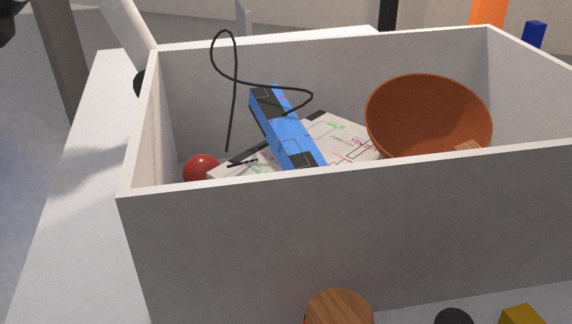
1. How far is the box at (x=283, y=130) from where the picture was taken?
595 millimetres
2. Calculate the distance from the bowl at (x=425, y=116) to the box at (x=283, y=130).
229 millimetres
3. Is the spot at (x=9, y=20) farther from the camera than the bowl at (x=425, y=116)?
yes
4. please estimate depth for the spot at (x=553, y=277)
573 millimetres
